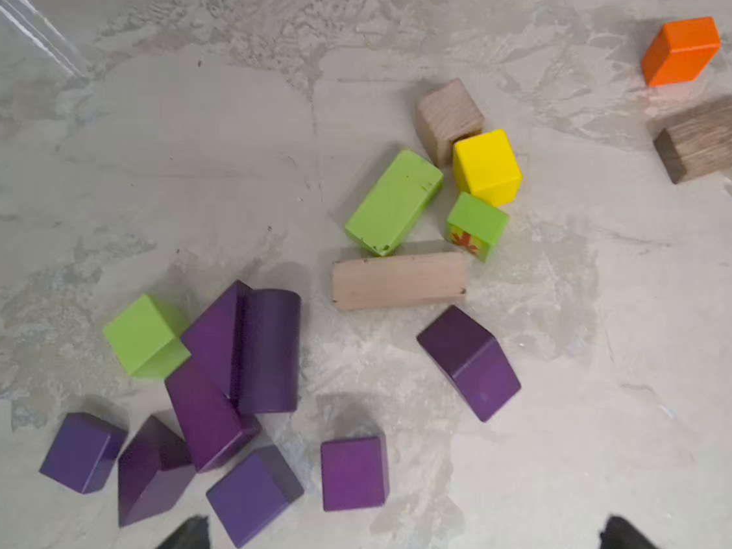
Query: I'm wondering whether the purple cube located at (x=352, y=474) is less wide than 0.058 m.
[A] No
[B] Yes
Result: B
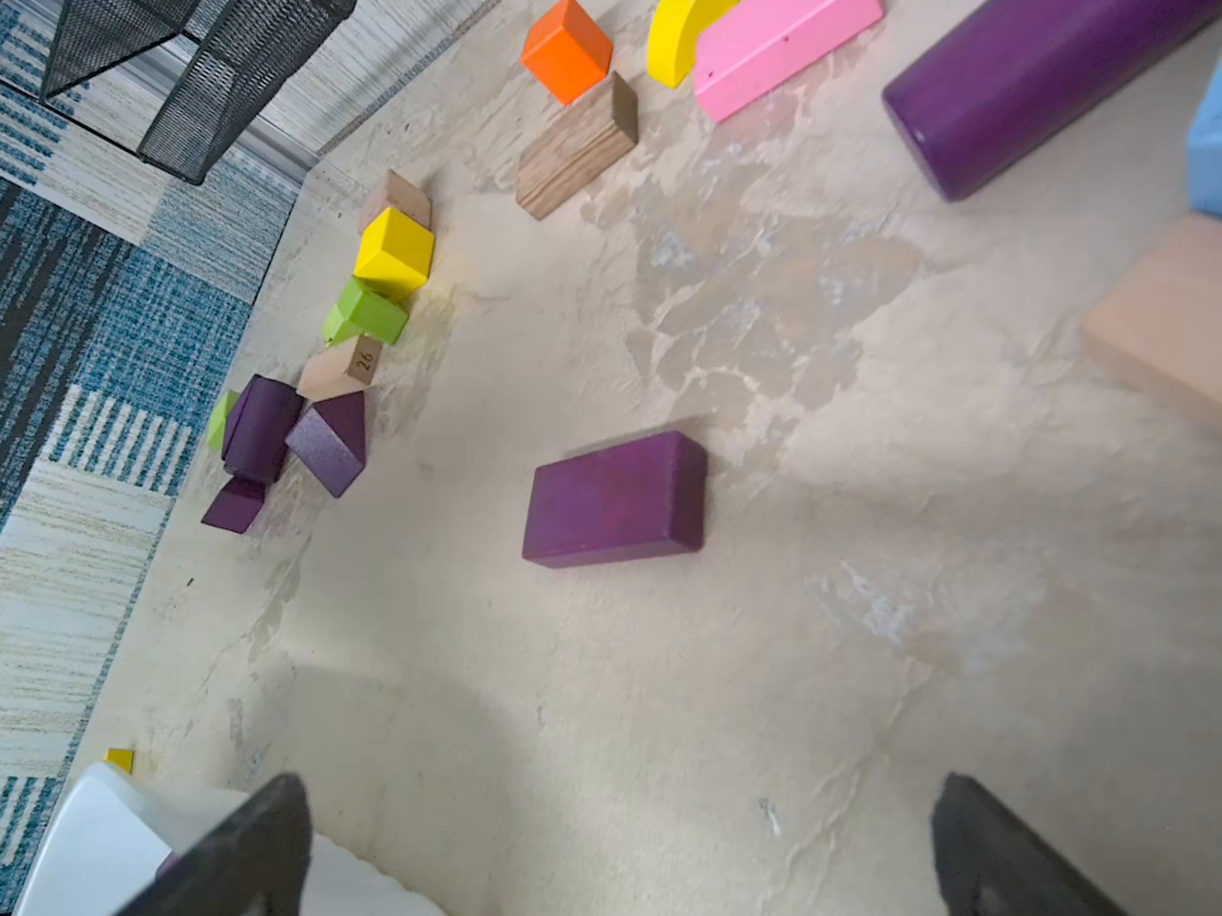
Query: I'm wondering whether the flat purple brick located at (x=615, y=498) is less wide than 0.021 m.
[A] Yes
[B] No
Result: B
